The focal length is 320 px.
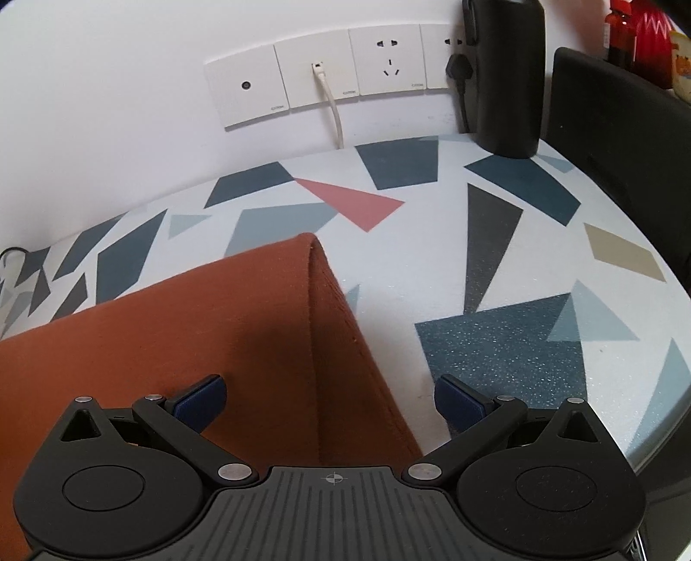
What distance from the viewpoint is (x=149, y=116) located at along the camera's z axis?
0.307 metres

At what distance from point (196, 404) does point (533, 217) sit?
0.920ft

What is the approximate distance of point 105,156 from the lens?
32.9 cm

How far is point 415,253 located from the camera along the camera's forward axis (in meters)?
0.228

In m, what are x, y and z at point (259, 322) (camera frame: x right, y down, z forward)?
(-0.038, 0.010, 0.162)

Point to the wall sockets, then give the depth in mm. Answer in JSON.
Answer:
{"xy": [328, 74], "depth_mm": 302}

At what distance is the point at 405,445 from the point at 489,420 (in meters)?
0.074

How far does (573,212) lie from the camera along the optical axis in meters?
0.232

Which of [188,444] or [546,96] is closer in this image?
[188,444]

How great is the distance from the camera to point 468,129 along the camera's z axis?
13.93 inches

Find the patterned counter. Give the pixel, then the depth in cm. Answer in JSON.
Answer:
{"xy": [497, 268], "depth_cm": 20.7}

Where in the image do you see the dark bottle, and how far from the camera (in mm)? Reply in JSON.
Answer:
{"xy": [508, 74], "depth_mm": 235}

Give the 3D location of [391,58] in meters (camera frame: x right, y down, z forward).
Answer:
(0.066, -0.283, 0.291)

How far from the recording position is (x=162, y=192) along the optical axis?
1.278 ft

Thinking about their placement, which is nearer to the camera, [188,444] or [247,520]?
[247,520]

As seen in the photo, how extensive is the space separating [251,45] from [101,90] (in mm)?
205

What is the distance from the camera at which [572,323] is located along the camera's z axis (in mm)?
167

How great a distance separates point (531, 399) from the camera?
14.6cm

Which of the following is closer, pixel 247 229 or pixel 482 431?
pixel 482 431

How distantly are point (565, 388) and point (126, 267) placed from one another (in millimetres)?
392
